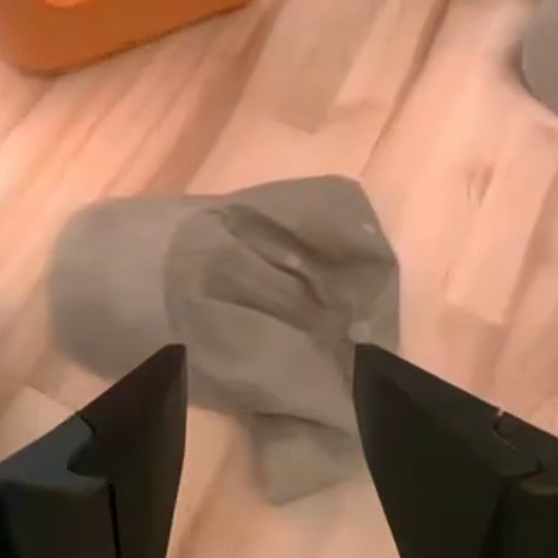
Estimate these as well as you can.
If the end effector travels 10cm straight along where it's pointed, does it stop short of the hat located at 244,297? Return a boolean.

True

